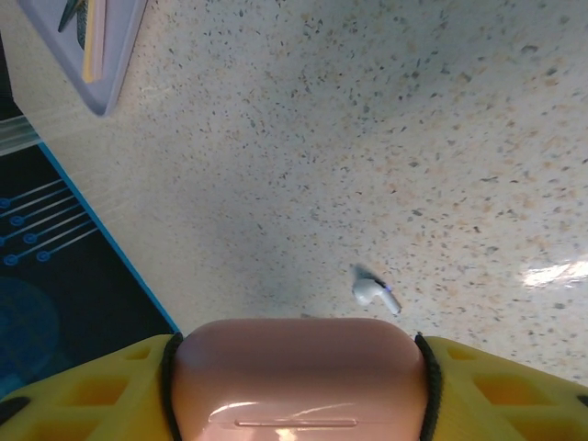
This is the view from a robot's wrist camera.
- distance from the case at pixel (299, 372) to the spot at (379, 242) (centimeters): 15
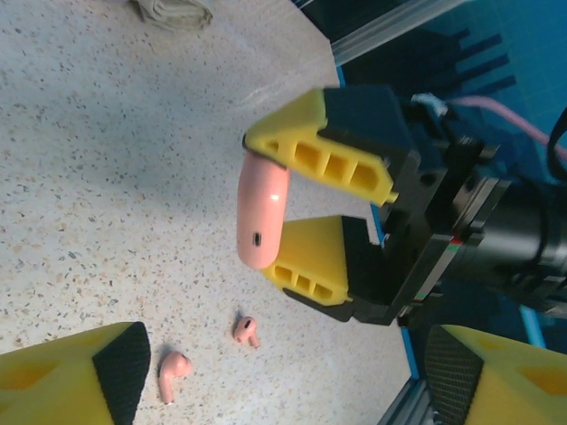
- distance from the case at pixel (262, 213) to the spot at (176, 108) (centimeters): 21
